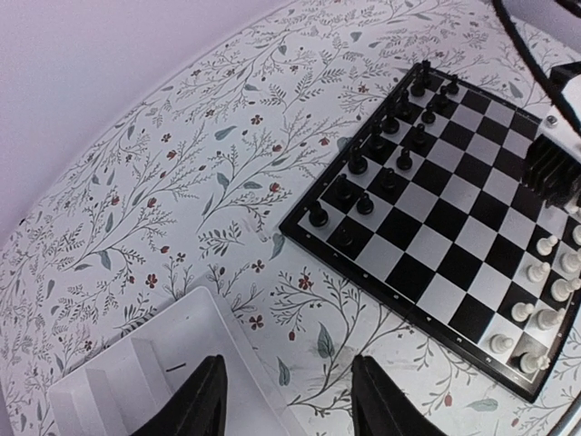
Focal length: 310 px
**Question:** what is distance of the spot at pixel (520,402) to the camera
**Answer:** 17.6cm

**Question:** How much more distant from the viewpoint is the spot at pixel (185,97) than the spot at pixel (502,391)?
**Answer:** 26.6cm

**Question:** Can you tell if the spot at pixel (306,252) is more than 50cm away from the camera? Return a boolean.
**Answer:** false

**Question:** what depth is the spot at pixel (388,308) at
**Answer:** 23.6cm

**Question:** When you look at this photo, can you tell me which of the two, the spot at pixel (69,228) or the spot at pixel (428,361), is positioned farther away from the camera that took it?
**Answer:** the spot at pixel (69,228)

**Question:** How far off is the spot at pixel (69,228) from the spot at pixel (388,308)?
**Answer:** 45.7cm

